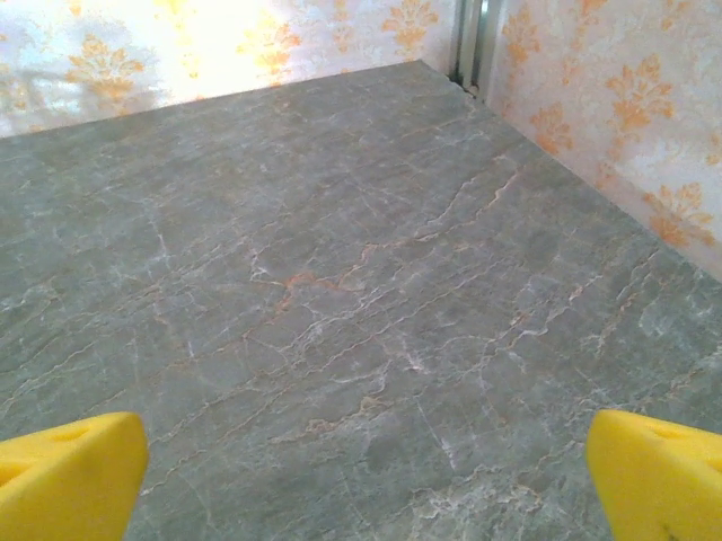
**From the camera's viewpoint, is pixel (158,136) closer in than pixel (273,87)? (Y/N)**
Y.

**From this vantage point, how far off is pixel (432,65)? In mm, please. A rough figure will do.**
~489 mm.

**depth from camera for pixel (606,178)
In mm, please. A rough figure will do.**
~364 mm.

**Is distance camera to pixel (357,156) smaller than 180 mm? (Y/N)**
N.

